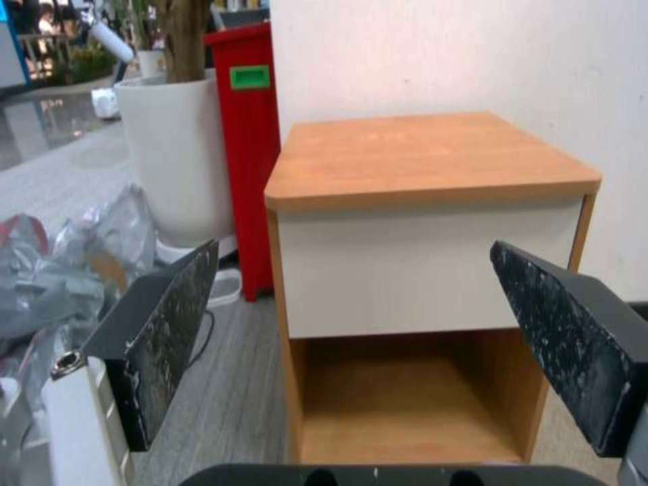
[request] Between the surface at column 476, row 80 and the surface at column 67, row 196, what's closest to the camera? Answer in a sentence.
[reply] Between the surface at column 476, row 80 and the surface at column 67, row 196, the one that comes first in depth is the surface at column 476, row 80.
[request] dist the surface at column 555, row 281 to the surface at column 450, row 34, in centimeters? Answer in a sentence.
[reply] The surface at column 555, row 281 and the surface at column 450, row 34 sit about 65.7 centimeters from each other.
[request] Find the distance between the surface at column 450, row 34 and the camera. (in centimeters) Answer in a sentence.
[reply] Seen from the camera, the surface at column 450, row 34 lies at a depth of 63.8 centimeters.
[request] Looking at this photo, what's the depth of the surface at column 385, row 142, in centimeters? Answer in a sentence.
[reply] The distance between the lens and the surface at column 385, row 142 is 51.9 centimeters.
